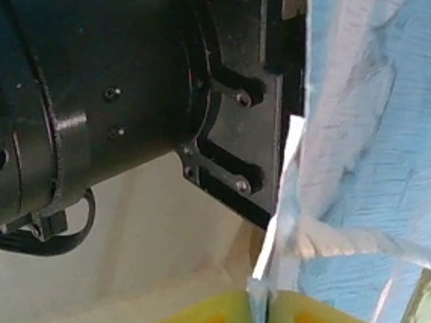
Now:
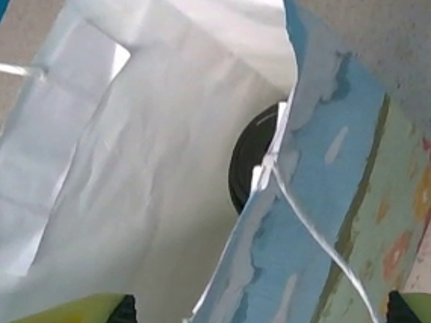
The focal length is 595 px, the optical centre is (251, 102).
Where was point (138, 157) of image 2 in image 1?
hidden
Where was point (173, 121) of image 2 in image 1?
hidden
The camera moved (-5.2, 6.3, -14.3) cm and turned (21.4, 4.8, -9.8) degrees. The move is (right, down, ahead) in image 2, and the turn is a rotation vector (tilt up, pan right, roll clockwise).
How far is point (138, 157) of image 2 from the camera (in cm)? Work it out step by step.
Same point in image 1: hidden, so can't triangulate
Estimated depth ≈ 35.7 cm
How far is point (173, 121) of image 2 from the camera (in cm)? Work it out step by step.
Same point in image 1: hidden, so can't triangulate
Estimated depth ≈ 37.1 cm
